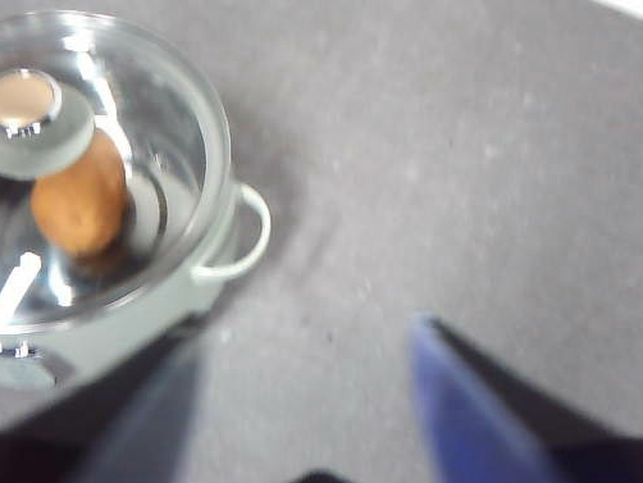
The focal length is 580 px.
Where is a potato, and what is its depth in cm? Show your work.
Position in the image: (80, 206)
Edges: (44, 237), (123, 173)
Size in the image = √((123 - 44)² + (237 - 173)²) = 102 px
Real size ≈ 7.0 cm
Distance from the camera = focal length × real size / size in the image = 580 × 7.0 / 102 = 39.8 cm
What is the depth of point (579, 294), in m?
0.519
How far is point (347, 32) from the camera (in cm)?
63.8
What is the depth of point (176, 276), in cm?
35.8
